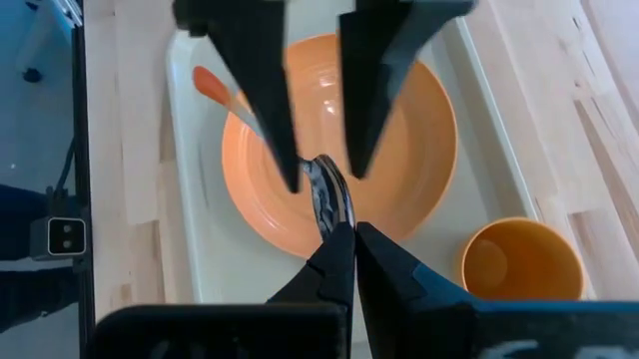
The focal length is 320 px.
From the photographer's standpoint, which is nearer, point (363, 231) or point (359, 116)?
point (363, 231)

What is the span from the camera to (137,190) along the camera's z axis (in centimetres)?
40.8

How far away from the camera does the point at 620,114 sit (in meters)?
0.327

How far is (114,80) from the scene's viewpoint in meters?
0.447

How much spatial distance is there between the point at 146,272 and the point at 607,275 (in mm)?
488

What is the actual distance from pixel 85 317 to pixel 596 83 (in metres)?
0.634

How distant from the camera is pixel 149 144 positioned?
0.418m

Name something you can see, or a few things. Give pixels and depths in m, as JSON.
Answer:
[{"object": "plate", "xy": [409, 140], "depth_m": 0.353}, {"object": "spoon", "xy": [326, 191], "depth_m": 0.133}, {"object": "cup", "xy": [520, 263], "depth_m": 0.283}]

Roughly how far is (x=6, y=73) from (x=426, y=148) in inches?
85.23

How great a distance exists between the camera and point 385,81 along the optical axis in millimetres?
125

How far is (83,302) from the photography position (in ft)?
1.268

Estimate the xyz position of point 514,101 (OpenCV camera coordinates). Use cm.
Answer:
(20.5, -8.7, 34.8)

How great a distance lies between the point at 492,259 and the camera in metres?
0.314

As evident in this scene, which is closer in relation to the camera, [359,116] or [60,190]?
[359,116]

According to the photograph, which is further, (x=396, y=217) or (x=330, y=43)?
(x=330, y=43)

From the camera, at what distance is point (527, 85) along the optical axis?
0.349m

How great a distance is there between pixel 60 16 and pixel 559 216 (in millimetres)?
702

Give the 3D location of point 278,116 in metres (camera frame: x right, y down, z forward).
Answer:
(-0.018, -0.024, 0.120)
